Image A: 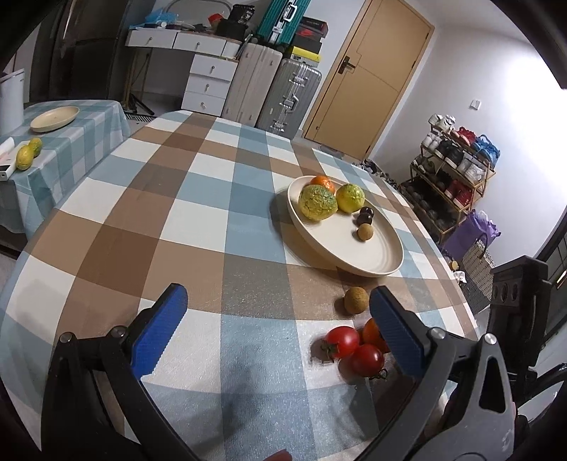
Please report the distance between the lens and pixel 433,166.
About 4.8 feet.
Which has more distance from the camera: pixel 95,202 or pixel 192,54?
Pixel 192,54.
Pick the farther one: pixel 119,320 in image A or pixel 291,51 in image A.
Pixel 291,51 in image A is further.
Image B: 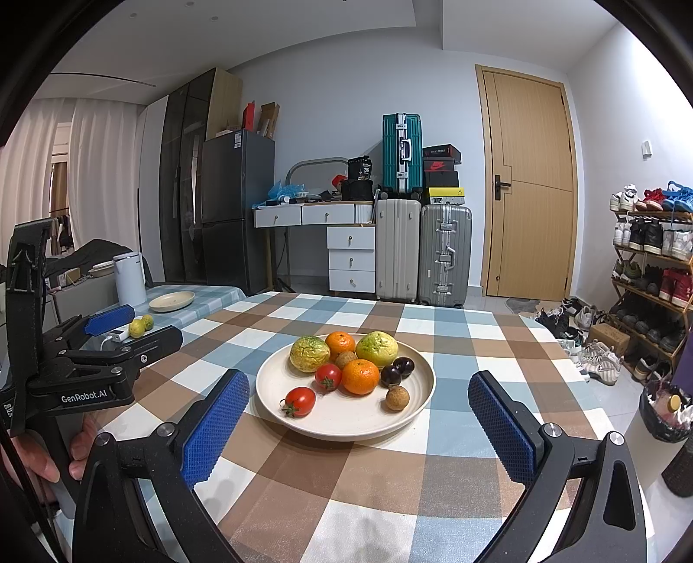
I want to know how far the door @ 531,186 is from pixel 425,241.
4.0 feet or so.
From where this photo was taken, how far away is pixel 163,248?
7.5 feet, roughly.
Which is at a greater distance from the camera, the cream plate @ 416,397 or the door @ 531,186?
My answer is the door.
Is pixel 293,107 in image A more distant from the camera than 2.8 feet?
yes
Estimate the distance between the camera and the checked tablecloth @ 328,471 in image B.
The camera is 0.6 feet from the checked tablecloth @ 328,471 in image B.
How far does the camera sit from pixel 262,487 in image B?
That's 0.5 feet.
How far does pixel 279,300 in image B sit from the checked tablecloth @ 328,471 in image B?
Roughly 1.6 feet.
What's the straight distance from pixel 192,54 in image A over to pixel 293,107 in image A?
Roughly 3.6 feet in a straight line.
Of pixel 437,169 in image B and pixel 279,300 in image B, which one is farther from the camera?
The farther one is pixel 437,169 in image B.
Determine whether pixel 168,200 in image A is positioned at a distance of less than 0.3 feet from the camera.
no
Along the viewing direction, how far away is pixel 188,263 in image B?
7.3 feet or so.
